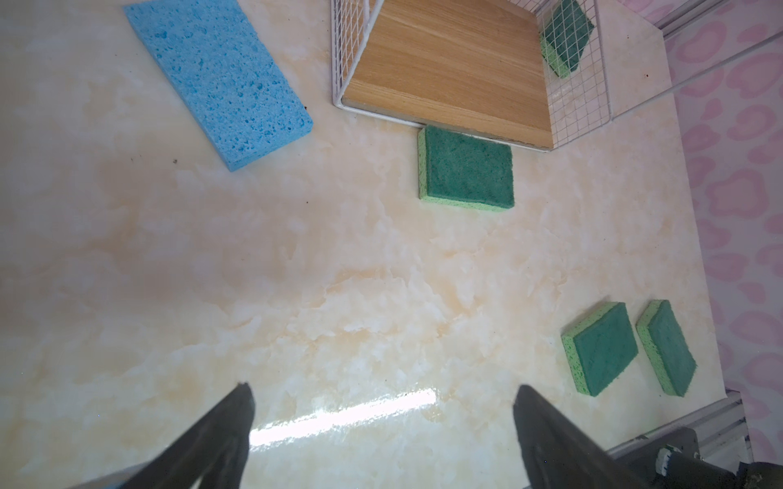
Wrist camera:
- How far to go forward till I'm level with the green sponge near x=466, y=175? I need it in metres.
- Approximately 0.223 m.
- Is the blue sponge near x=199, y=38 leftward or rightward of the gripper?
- Left.
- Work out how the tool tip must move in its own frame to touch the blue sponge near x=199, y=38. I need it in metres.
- Left by 0.137 m, up by 0.124 m, forward by 0.186 m.
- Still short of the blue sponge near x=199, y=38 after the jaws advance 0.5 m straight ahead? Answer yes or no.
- No.
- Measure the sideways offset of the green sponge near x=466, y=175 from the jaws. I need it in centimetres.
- Right by 8.7 cm.
